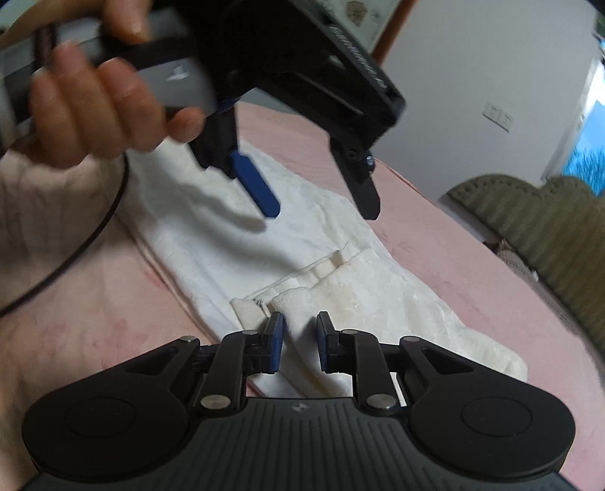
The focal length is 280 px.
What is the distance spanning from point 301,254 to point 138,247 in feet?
0.37

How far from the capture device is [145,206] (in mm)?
181

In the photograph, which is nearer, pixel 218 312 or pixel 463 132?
pixel 218 312

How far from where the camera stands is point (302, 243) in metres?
0.20

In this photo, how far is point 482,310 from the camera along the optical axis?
1.045ft

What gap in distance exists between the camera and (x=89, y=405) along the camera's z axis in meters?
0.04

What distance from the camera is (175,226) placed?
7.26 inches

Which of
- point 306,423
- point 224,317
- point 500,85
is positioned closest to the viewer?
point 306,423

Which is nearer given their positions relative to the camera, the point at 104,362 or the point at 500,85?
the point at 104,362

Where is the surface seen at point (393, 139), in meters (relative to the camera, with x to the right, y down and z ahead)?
(0.505, -0.638, 1.394)

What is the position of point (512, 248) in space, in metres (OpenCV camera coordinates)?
(1.000, -0.038, 1.061)

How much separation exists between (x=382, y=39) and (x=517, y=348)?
1.66 m

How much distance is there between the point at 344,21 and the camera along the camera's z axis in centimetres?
101.2

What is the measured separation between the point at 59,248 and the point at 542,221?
151.8 centimetres

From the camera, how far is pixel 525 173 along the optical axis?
99.2 centimetres

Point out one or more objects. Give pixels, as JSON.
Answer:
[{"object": "black cable", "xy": [72, 261]}]

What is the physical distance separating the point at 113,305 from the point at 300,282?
0.11 meters

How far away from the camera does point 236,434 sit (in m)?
0.05
